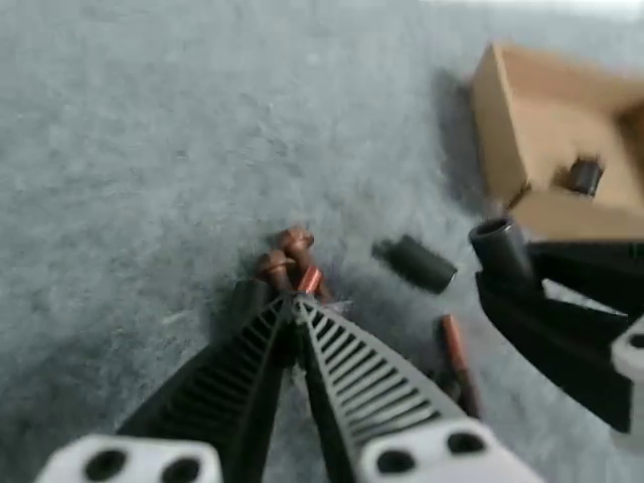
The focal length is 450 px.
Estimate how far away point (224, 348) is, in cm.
10.9
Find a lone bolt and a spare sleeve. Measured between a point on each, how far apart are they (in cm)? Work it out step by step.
Lone bolt: at (455, 350), depth ≈ 21.3 cm
Spare sleeve: at (422, 264), depth ≈ 22.9 cm
Offset in the image plane ≈ 4.2 cm
Depth offset = 22.9 - 21.3 = 1.6 cm
Straight-line distance = sqrt(offset in the image plane^2 + depth offset^2) = sqrt(4.2^2 + 1.6^2) = 4.5 cm
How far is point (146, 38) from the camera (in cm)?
30.5
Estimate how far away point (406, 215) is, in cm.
26.2
